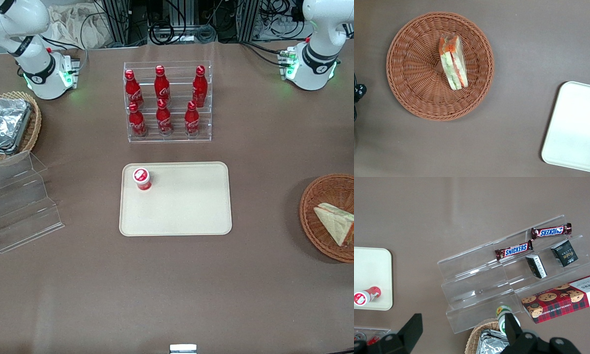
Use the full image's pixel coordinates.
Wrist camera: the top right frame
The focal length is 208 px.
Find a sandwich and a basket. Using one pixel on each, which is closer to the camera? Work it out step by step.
Sandwich: at (452, 62), depth ≈ 50.1 cm
Basket: at (409, 76), depth ≈ 60.2 cm
Compare the depths: 50.1 < 60.2
Closer to the camera: sandwich
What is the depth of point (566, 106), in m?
0.624
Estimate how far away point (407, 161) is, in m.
0.653
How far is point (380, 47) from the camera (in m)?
0.604
